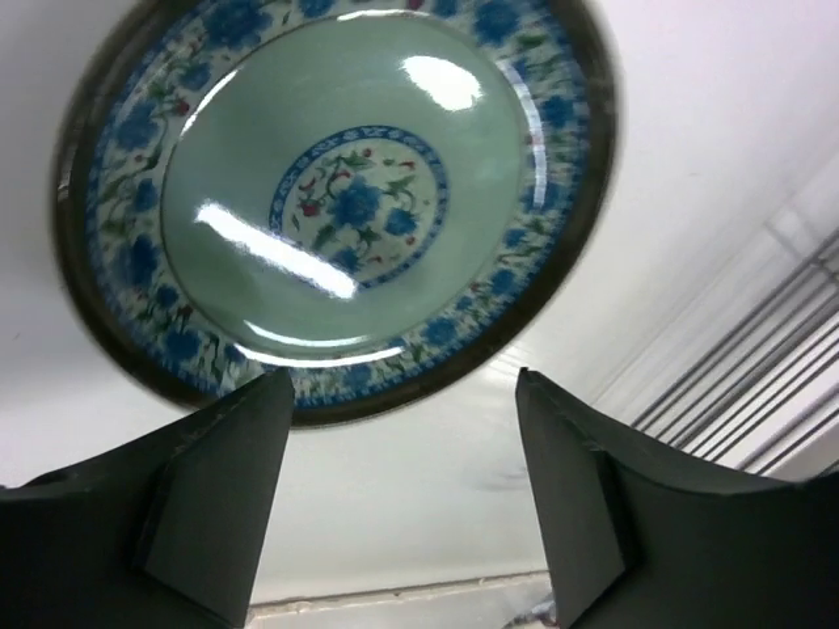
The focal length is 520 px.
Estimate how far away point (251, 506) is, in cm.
11.2
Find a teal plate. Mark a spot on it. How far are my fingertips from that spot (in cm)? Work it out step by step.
Where the fingertips would meet: at (401, 379), depth ≈ 14.9 cm
Teal plate: at (345, 193), depth ≈ 14.0 cm
Ahead = object depth − fingertip depth = 14.0 − 14.9 = -0.9 cm
Right of the fingertips ≈ -1.5 cm
Down from the fingertips ≈ -5.2 cm
Distance = √(ahead² + right² + down²) = √((-0.9)² + (-1.5)² + (-5.2)²) = 5.5 cm
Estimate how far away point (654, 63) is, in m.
0.157
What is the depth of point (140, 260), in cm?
12.2
